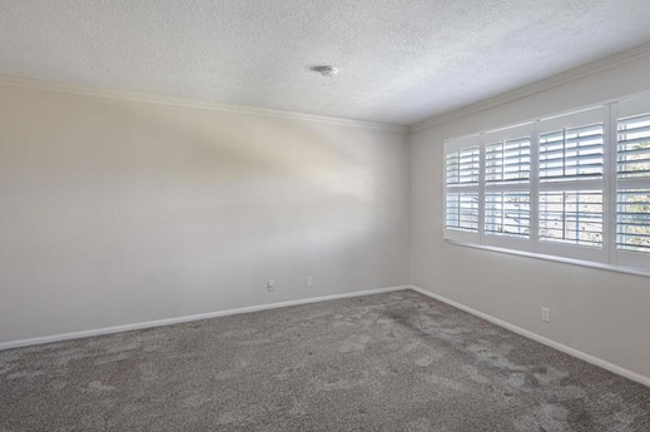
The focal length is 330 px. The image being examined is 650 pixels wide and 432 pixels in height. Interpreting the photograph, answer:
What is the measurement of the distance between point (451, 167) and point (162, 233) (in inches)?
140

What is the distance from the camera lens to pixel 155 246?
3.76m

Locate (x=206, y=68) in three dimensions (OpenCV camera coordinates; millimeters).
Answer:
(-1018, -1290, 2852)

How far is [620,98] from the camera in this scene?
2.33 metres

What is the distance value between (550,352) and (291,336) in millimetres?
2402

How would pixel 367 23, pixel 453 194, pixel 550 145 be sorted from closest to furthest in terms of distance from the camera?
pixel 367 23 < pixel 550 145 < pixel 453 194

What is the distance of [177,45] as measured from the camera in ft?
8.02

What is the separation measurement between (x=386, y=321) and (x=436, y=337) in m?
0.62

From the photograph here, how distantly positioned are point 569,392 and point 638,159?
5.80ft

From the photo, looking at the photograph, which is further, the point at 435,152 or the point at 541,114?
the point at 435,152

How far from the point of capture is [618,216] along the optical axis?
7.81 ft

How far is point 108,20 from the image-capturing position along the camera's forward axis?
2128 millimetres

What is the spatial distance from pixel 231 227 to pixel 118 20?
7.80 feet

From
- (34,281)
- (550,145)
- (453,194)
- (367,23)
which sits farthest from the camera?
(453,194)

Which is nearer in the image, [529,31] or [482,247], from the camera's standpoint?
[529,31]

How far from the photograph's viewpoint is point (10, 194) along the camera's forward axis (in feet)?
10.8

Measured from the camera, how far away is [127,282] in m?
3.68

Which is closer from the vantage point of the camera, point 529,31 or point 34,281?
point 529,31

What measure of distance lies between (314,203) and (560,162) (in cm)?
283

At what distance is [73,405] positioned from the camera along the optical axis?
2.41m

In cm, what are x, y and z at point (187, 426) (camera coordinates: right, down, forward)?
(-83, 127, 214)

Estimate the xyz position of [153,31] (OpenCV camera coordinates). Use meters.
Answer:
(-1.16, -1.26, 2.26)

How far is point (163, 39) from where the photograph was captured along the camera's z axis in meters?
2.36
